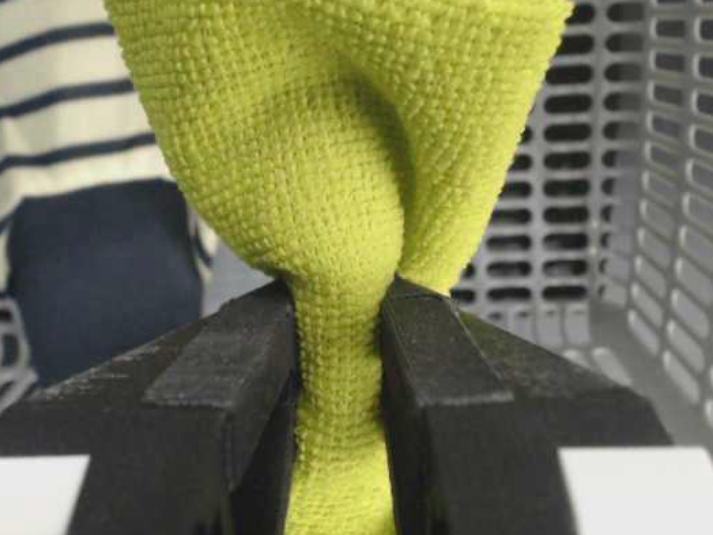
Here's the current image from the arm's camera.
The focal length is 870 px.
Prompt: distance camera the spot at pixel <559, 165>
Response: 467 mm

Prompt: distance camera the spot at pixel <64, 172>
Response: 313 mm

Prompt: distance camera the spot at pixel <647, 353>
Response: 450 mm

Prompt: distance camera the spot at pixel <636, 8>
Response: 429 mm

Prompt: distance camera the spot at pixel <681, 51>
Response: 392 mm

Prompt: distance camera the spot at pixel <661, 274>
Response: 429 mm

